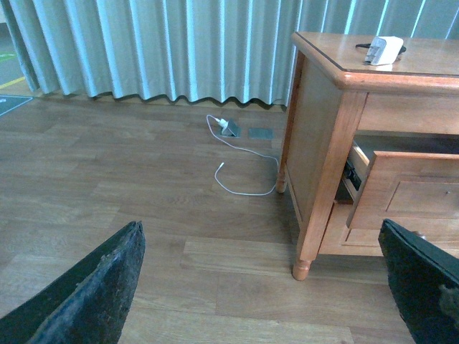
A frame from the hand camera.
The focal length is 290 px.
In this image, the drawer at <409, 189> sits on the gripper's right.
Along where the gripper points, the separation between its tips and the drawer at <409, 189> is 28.9 cm.
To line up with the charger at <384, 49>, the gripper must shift right.
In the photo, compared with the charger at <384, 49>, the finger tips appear lower.
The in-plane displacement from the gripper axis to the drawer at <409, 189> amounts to 26.7 cm right and 16.6 cm down.
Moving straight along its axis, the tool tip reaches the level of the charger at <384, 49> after 37.0 cm.
